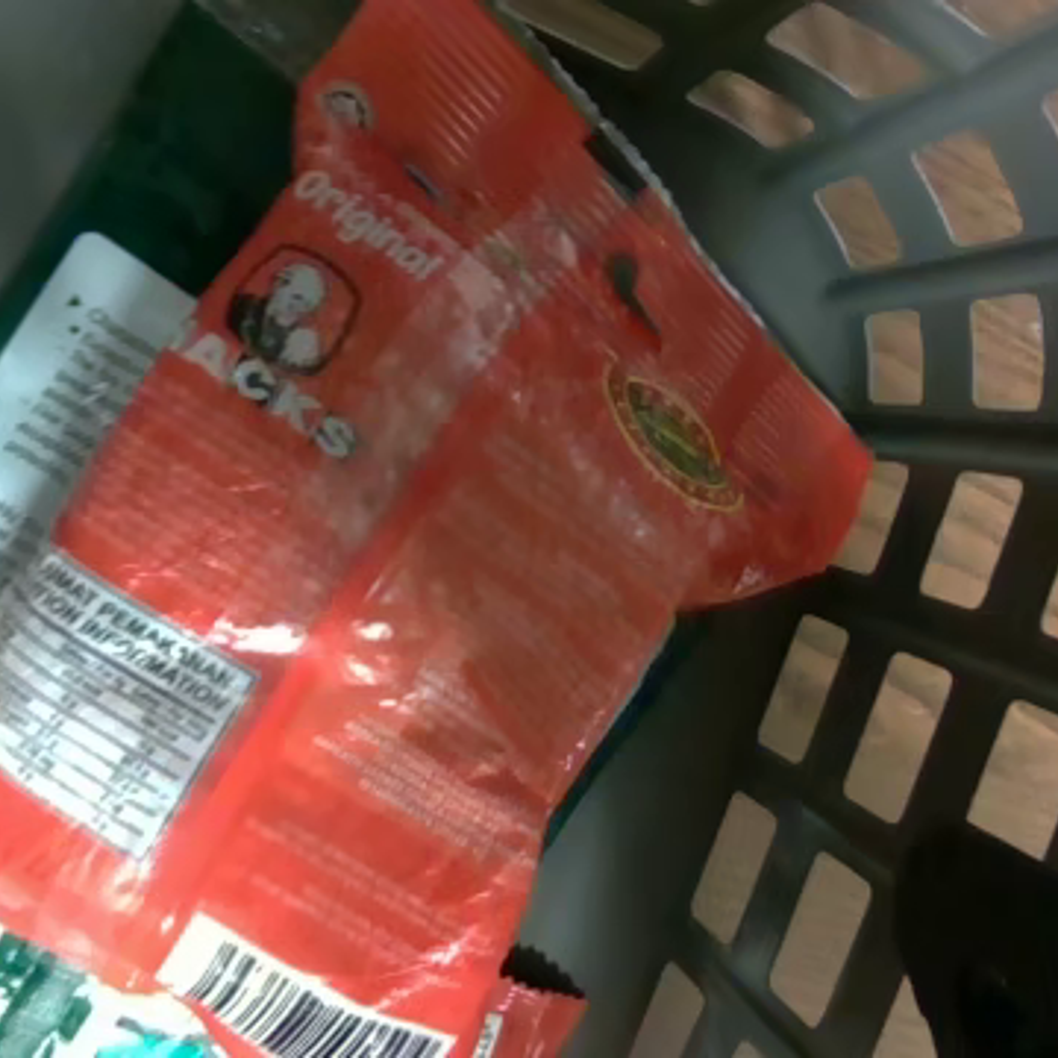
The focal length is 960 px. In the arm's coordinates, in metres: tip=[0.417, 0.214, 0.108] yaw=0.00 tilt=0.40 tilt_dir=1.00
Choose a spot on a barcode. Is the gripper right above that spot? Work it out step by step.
Barcode: at (254, 983)
Spot straight below the gripper: (352, 716)
Error right in the image ~ -0.014 m
Error up in the image ~ -0.040 m
Image right, in the arm's axes = (cos(yaw), sin(yaw)) = (cos(0.00), sin(0.00)) = (1.000, 0.000)
Image up, in the arm's axes = (-sin(yaw), cos(yaw)) = (0.000, 1.000)
Move = error right * image right + error up * image up = -0.014 * (1.000, 0.000) + (-0.040) * (0.000, 1.000) = (-0.014, -0.040) m
New position = tip + move = (0.417, 0.214) + (-0.014, -0.040) = (0.403, 0.174) m
Distance to move = sqrt((-0.014)**2 + (-0.040)**2) = 0.042 m
Lined up (within 0.02 m)? 0.042 >= 0.02, so no
